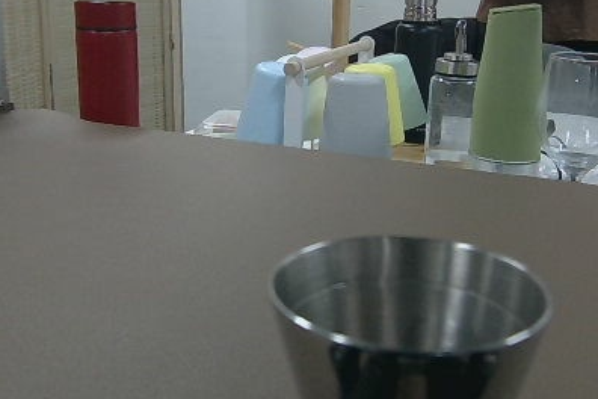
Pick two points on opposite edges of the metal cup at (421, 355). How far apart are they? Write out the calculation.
Actual size ≈ 3.9 cm
Opposite edges: (287, 355), (530, 355)
Size in the image = 530 - 287 = 243 px
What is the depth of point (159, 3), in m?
1.85
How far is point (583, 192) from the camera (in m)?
0.53
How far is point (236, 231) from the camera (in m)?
0.45
